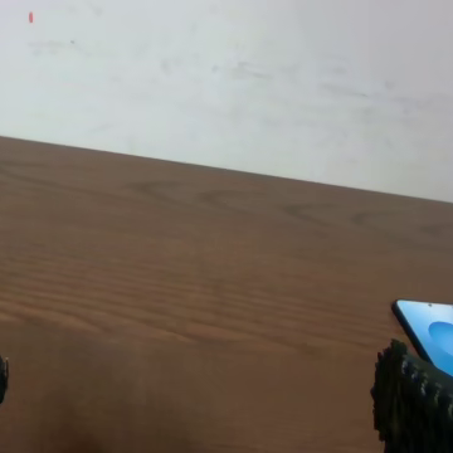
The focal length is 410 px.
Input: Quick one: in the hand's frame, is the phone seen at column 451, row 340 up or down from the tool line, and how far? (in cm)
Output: down by 17.7
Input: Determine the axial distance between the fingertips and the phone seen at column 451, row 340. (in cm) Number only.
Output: 20.9
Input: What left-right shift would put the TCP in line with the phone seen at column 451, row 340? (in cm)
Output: right by 23.2
